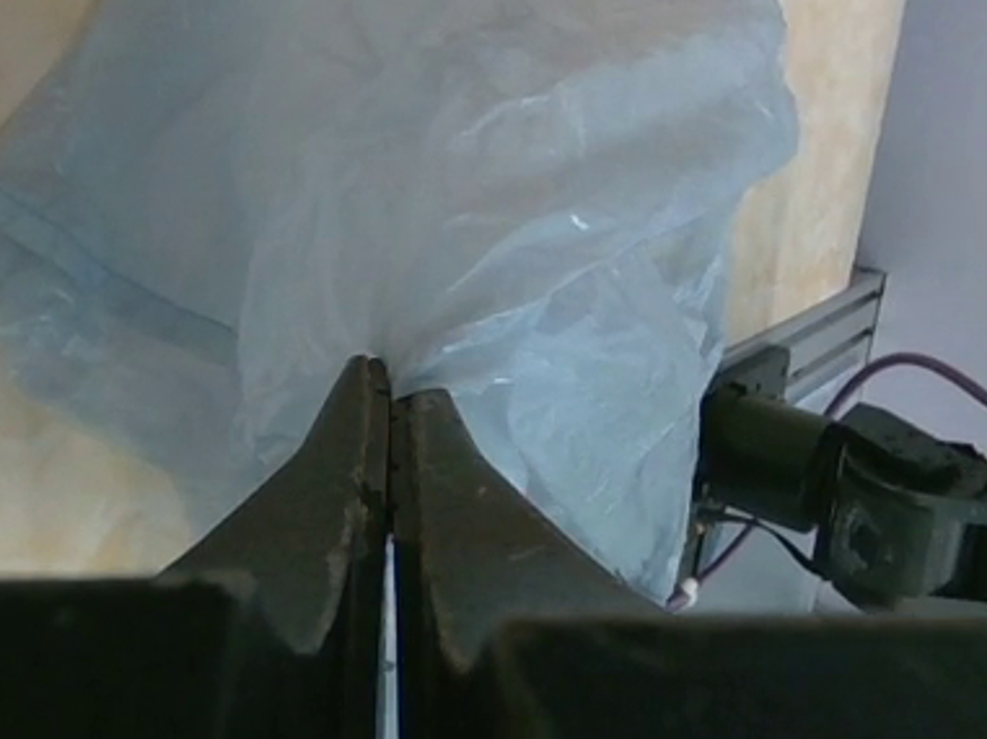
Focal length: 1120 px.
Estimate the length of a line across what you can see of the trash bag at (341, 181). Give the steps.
Physical span ≈ 15.2 cm
Edges: (34, 95), (724, 290)
Span in pixels = √((724 - 34)² + (290 - 95)²) = 717 px
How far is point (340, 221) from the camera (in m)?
0.172
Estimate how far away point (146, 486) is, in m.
0.302
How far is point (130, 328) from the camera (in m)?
0.245
